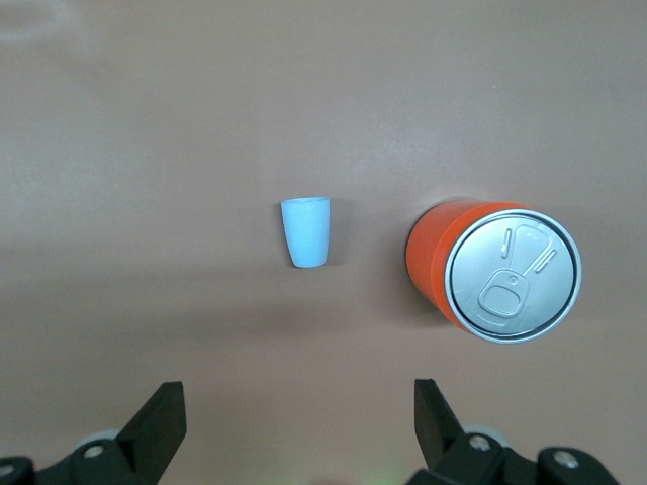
How long does the light-blue cup at pixel <306, 216> measure from end to end? A rough figure will do.
Answer:
4 in
I'm curious how wide the light-blue cup at pixel <306, 216> is. A rough figure will do.
Answer:
3 in
How far away from the viewer does the light-blue cup at pixel <306, 216> sit? A rough figure will do.
Answer:
24 in
